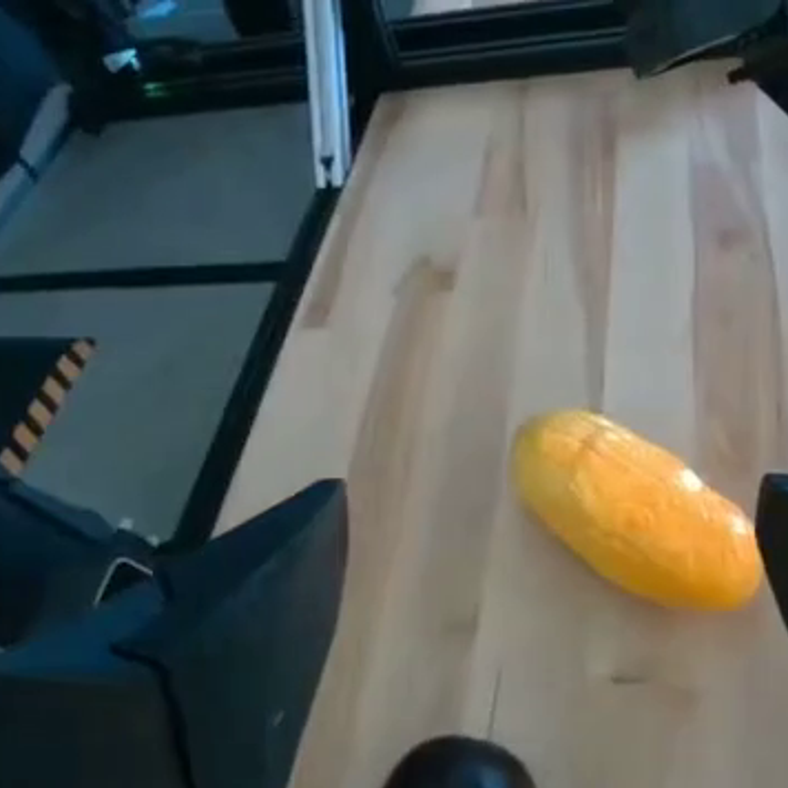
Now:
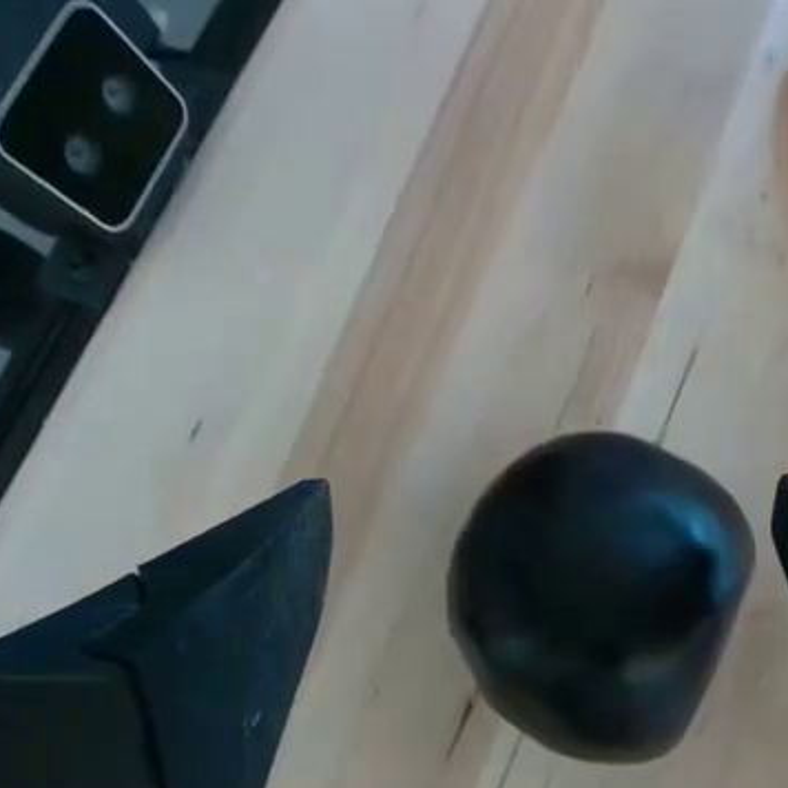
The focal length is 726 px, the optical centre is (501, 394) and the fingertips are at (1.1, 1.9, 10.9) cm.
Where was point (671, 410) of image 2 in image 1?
[493, 707]
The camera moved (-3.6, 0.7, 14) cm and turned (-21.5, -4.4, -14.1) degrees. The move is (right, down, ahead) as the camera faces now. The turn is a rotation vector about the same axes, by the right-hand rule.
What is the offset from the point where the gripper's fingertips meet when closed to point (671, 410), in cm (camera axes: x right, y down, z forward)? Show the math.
Same point in image 1: (493, 707)
Lens distortion: small
With the camera's turn undone = (493, 707) rotated by (21.5, 4.4, 14.1) degrees = (509, 416)
Parallax in x = 509 − 671 = -162 px
Pixels from centre = 509 − 501 = 8 px
Depth = (focal length × move right − pixels from centre × move ahead) / parallax = (726 × (-3.6) − 8 × 14) / (-162) = (-2613.6 − 112) / (-162) = -2725.6 / (-162) = 16.8 cm
Right of the camera = (x − centre x) × depth / focal length = (671 − 501) × 16.8 / 726 = 3.9 cm
Down from the camera = (y − centre y) × depth / focal length = (410 − 394) × 16.8 / 726 = 0.4 cm
From the fingertips = (right, down, depth) − fingertips = (3.9, 0.4, 16.8) − (1.1, 1.9, 10.9) = (2.8, -1.5, 5.9) cm
If I closed now, would that point be between the fingertips? no
